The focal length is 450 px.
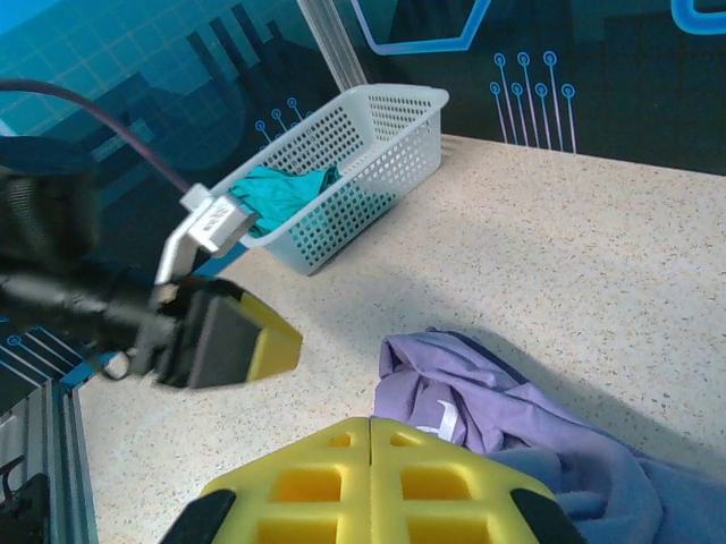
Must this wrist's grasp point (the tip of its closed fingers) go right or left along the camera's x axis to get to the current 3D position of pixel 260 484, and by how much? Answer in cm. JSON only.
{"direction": "left", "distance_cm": 1.7}

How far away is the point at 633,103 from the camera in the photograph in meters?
0.47

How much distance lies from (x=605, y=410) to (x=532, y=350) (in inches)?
3.08

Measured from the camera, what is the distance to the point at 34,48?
1.896 ft

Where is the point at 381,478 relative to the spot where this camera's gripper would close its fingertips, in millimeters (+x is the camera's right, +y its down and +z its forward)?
(1, -4, -27)

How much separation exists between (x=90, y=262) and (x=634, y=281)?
442mm

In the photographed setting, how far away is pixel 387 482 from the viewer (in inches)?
2.57

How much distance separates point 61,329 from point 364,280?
34.3 cm

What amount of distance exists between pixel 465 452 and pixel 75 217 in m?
0.27

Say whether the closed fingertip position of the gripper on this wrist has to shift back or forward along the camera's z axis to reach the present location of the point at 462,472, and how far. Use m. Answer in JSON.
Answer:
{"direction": "back", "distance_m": 0.024}

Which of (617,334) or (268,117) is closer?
(617,334)

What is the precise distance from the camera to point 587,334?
1.262 feet

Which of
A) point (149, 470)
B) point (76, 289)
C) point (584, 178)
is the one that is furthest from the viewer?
point (584, 178)

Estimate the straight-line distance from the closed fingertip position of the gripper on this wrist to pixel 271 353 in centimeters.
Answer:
19.5

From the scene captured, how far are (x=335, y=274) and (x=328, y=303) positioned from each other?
0.169 feet

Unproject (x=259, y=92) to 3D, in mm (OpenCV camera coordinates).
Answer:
(-180, -315, 756)

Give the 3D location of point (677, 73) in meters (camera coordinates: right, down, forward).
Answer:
(0.295, -0.192, 0.414)

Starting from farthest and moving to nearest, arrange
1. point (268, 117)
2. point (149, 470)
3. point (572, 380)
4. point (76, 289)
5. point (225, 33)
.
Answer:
point (268, 117) → point (225, 33) → point (149, 470) → point (572, 380) → point (76, 289)

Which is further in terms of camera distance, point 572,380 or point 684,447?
point 572,380

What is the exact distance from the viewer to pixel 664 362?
342mm

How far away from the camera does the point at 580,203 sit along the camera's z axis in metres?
0.50

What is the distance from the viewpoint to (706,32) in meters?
0.38

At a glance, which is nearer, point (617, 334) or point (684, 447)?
point (684, 447)

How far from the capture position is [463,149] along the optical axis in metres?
0.69

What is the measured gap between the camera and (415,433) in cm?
8.2

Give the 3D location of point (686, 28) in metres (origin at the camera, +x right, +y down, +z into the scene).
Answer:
(0.283, -0.218, 0.386)

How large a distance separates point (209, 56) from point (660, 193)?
656mm
